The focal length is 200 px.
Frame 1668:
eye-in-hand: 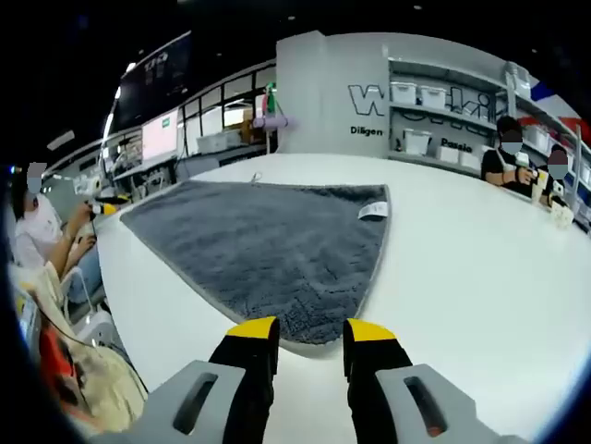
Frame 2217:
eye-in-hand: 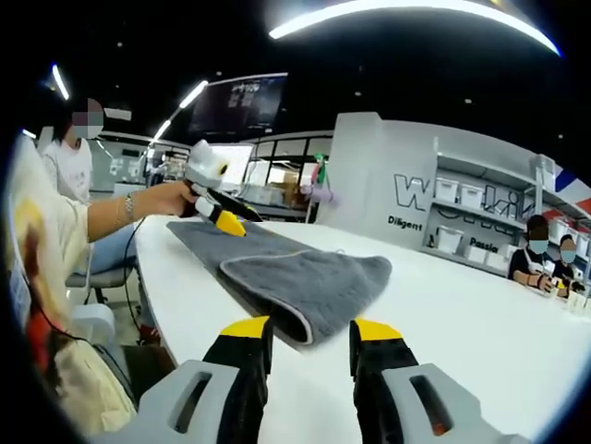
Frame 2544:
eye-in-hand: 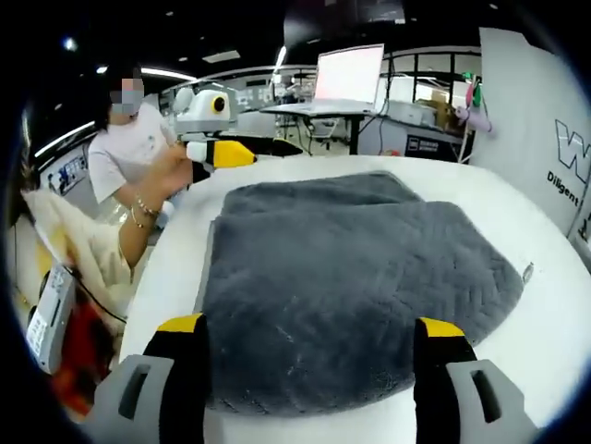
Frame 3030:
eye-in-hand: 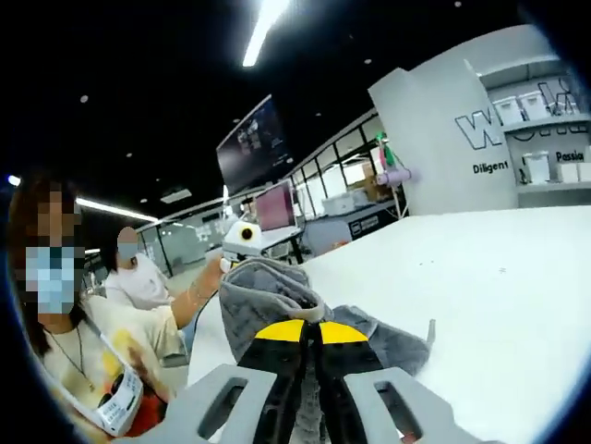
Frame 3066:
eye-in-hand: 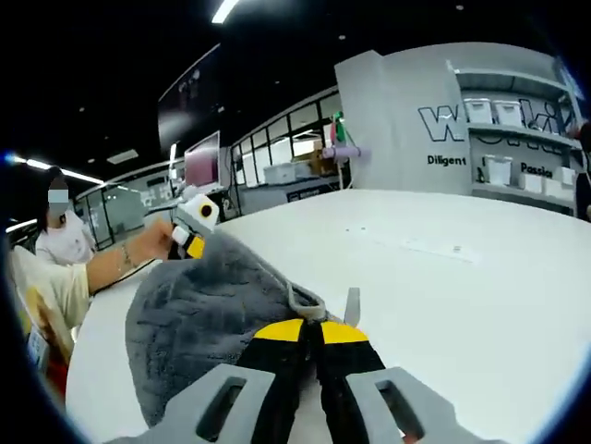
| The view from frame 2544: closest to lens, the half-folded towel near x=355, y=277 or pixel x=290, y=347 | pixel x=290, y=347 |
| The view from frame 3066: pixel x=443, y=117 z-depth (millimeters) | 1630 |
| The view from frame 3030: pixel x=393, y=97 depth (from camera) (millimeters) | 2146 |
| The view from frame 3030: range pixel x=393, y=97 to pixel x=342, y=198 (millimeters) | 1757 |
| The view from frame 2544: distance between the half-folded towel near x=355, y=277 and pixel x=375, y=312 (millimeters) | 39 |
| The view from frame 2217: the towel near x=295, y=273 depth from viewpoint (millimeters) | 300 |
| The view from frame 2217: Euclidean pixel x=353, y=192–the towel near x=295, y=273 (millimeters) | 2774 |
